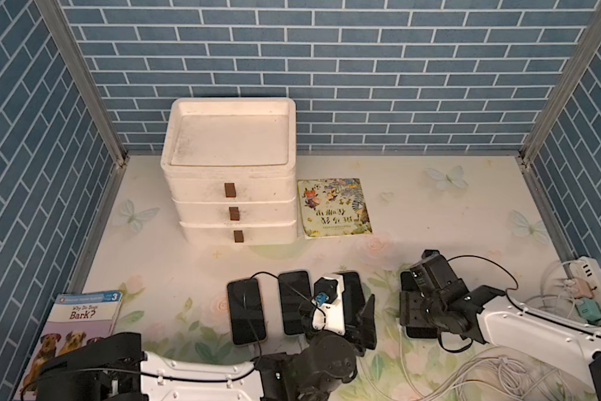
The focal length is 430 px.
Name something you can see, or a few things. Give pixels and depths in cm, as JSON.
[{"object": "white power strip", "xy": [588, 269], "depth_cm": 98.0}, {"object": "colourful children's picture book", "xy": [332, 207], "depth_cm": 111.2}, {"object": "white three-drawer storage box", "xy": [229, 165], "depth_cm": 86.4}]
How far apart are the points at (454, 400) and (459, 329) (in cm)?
25.1
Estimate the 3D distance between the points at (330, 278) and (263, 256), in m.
0.384
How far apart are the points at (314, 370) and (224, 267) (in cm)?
50.1
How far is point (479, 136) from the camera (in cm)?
122.7
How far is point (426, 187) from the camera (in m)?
1.168
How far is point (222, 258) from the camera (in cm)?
101.1
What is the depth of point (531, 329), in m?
0.564
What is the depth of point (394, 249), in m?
1.031
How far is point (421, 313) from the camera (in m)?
0.814
